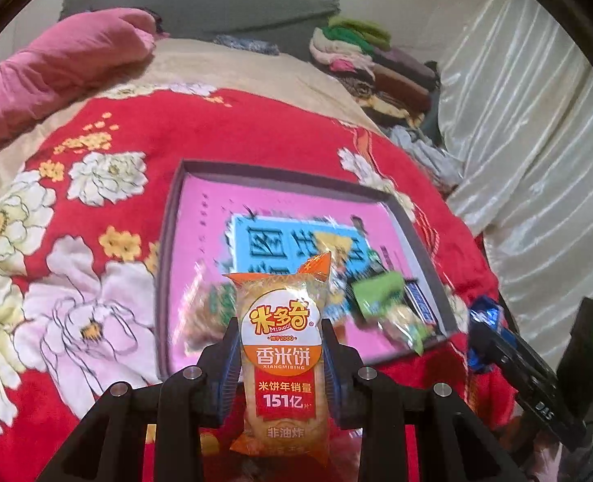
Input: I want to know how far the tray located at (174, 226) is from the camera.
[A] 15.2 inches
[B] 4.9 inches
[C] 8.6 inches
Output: C
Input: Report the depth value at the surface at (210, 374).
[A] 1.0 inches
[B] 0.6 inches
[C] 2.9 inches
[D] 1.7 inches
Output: C
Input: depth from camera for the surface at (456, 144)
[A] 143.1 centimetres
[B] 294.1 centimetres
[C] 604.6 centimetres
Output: A
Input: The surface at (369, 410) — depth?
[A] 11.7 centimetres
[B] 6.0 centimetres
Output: B
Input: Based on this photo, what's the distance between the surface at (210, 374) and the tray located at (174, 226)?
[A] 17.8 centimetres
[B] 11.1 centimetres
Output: A
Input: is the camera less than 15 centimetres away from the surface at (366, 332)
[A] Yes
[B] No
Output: B
